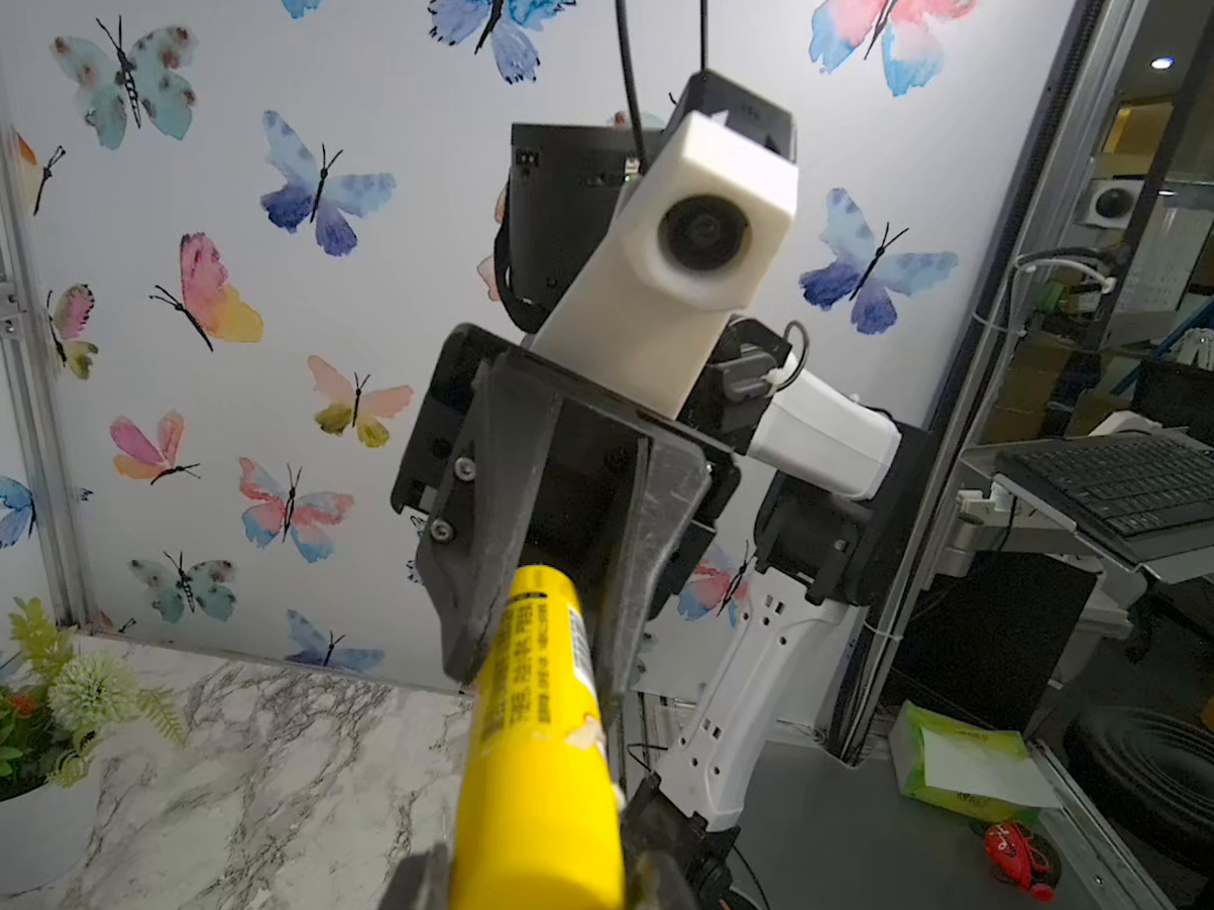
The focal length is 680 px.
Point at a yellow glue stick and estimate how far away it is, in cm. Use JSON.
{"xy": [537, 905], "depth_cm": 8.3}
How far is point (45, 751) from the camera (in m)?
0.560
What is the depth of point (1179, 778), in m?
1.146
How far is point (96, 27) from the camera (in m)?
0.663
